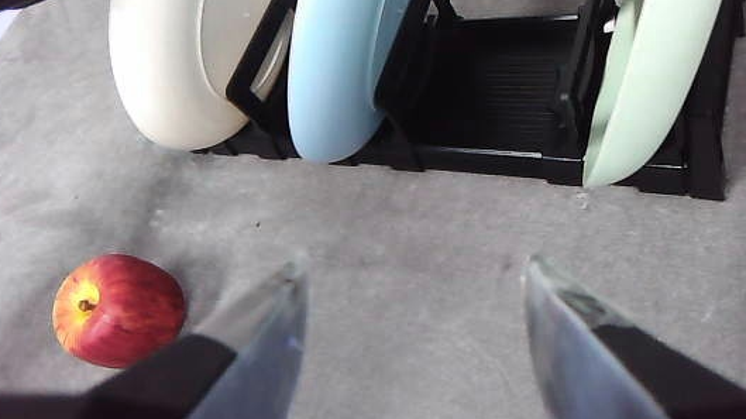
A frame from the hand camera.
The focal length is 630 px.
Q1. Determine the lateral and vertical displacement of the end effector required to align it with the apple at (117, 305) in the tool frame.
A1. left 18.3 cm, down 15.6 cm

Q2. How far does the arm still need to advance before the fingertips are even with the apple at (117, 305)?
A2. 21.5 cm

